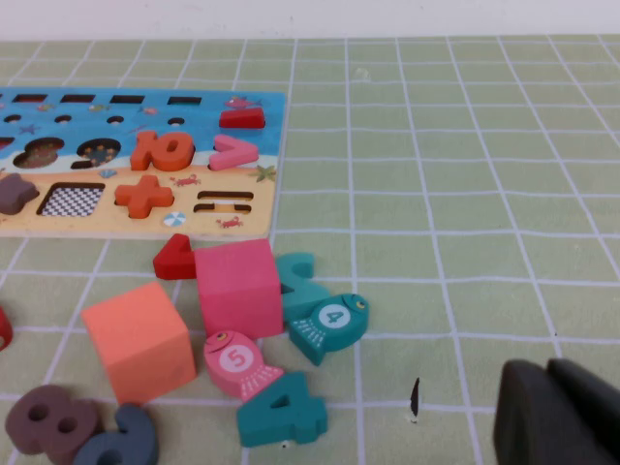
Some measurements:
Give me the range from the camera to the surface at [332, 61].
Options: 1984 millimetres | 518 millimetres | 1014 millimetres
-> 518 millimetres
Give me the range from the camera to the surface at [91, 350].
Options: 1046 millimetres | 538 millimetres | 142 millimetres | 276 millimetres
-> 276 millimetres
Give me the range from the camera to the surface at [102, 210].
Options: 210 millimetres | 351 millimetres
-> 351 millimetres
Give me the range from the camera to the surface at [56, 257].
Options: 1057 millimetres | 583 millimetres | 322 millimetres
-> 322 millimetres
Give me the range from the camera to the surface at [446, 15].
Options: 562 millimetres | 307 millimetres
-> 562 millimetres
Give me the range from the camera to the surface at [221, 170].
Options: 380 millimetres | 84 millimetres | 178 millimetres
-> 380 millimetres
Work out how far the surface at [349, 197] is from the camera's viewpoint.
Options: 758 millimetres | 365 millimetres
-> 365 millimetres
